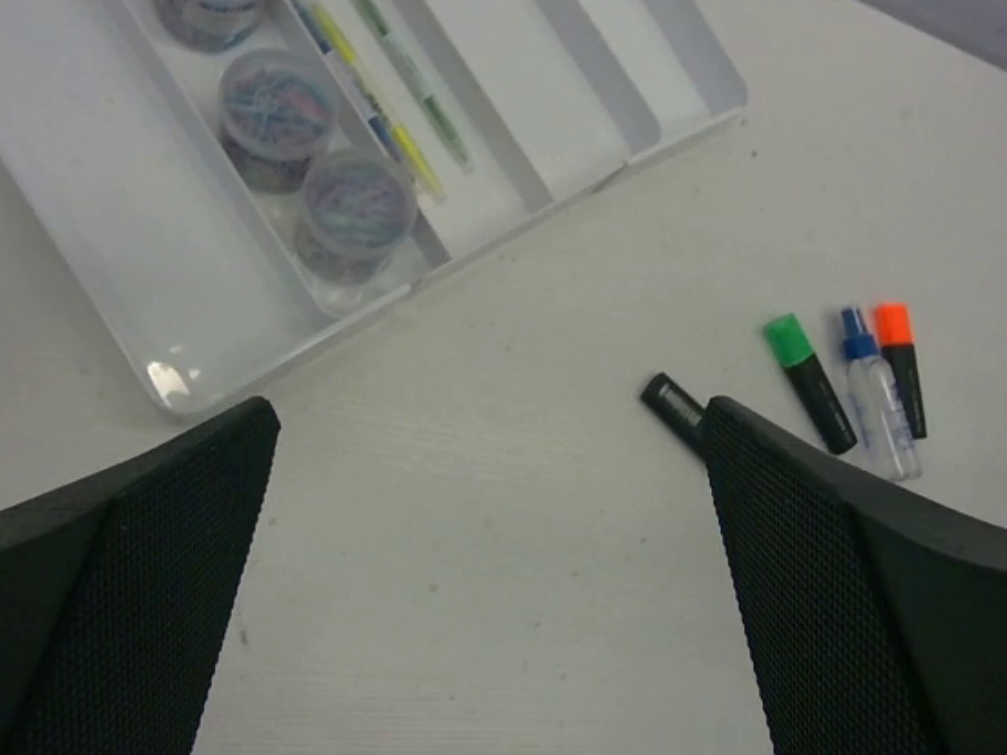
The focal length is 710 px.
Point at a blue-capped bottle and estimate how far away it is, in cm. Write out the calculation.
Pixel: (880, 416)
Edges: (850, 400), (894, 388)
Apparent span = sqrt((894 - 850)^2 + (400 - 388)^2) = 46 px
Physical span: about 3.1 cm
Distance = focal length * physical span / apparent span = 710 * 3.1 / 46 = 47.8 cm
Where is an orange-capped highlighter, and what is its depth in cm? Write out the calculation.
Pixel: (892, 316)
Edges: (889, 304), (916, 438)
Apparent span = sqrt((916 - 889)^2 + (438 - 304)^2) = 137 px
Physical span: about 10.4 cm
Distance = focal length * physical span / apparent span = 710 * 10.4 / 137 = 53.9 cm
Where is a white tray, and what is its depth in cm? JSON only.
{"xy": [571, 57], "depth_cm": 50.6}
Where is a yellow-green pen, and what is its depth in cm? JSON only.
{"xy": [365, 81], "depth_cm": 43.7}
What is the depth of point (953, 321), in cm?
59.8
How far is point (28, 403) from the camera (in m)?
0.336
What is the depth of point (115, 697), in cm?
9.1
